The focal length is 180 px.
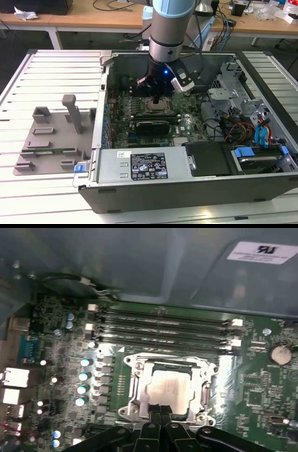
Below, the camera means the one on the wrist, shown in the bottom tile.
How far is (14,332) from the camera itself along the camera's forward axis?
18.6 cm

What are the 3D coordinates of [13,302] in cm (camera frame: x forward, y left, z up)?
(15.1, 11.2, 3.3)

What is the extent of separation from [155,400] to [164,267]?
0.433 feet

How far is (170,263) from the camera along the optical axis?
117 millimetres

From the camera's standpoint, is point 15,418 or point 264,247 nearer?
point 264,247

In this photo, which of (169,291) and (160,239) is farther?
(169,291)

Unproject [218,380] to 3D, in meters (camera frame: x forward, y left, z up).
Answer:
(0.201, -0.076, -0.042)

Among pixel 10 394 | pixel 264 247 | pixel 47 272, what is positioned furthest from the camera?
pixel 10 394

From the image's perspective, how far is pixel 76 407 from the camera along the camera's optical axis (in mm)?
202

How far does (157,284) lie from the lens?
6.21 inches

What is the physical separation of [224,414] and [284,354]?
91 millimetres

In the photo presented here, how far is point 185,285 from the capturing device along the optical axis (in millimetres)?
148

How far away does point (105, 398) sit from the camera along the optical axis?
7.76 inches

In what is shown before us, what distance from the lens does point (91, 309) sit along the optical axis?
191 millimetres

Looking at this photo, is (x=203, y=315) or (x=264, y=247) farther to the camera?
(x=203, y=315)

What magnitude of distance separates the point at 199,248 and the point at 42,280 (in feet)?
0.418

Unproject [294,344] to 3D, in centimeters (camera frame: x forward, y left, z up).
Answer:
(20.2, -16.2, -0.3)

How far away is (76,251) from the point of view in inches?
4.60

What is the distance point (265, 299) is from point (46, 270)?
0.611ft

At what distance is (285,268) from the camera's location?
0.350ft

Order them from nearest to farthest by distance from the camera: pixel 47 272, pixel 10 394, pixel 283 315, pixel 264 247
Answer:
pixel 264 247
pixel 47 272
pixel 10 394
pixel 283 315

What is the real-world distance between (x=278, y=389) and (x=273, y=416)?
0.097ft

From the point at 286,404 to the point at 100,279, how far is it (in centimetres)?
23.2
